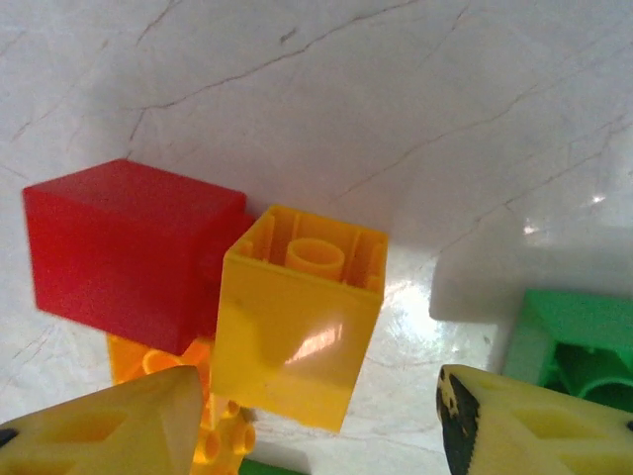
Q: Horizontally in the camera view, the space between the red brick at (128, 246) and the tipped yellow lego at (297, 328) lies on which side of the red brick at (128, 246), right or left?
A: right
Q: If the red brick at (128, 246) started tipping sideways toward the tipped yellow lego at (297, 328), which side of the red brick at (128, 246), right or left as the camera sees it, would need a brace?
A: right
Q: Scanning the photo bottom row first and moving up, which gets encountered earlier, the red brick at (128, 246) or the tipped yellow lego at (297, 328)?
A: the tipped yellow lego
